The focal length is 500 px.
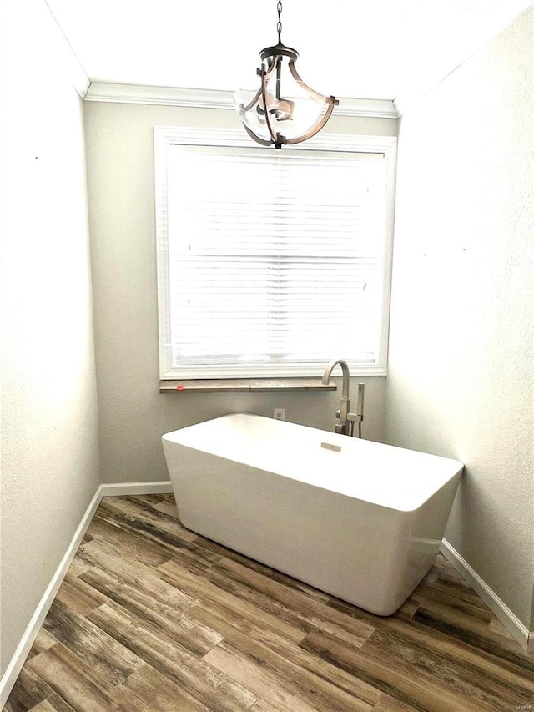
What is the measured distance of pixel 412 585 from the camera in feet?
7.21

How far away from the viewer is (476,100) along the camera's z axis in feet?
7.25

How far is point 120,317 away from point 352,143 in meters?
1.77

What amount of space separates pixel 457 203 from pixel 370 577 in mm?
1736

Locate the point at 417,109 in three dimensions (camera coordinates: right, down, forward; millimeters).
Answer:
(840, -1372, 2795)

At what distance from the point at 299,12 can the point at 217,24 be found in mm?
368

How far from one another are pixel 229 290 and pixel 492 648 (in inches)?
88.7

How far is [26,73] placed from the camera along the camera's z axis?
1864 mm

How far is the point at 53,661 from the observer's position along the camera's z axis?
1.82 m

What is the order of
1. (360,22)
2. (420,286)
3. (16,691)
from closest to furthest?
(16,691), (360,22), (420,286)

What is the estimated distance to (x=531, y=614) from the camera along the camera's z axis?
1.88 m

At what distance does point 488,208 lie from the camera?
213 centimetres

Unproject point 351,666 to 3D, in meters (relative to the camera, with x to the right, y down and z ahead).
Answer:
(0.31, 1.12, 1.82)

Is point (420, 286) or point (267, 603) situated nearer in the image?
point (267, 603)

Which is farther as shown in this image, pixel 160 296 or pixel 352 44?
pixel 160 296

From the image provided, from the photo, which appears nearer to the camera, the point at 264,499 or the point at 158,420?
the point at 264,499

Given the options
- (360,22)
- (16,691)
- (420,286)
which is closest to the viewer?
(16,691)

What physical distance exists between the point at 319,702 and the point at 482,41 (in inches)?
104

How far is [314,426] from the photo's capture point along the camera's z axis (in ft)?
10.8

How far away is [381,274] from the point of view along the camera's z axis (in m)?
3.22

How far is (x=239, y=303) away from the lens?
10.4 feet

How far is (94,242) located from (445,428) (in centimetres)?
222

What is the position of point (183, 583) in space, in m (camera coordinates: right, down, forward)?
(-0.38, 1.04, 2.30)
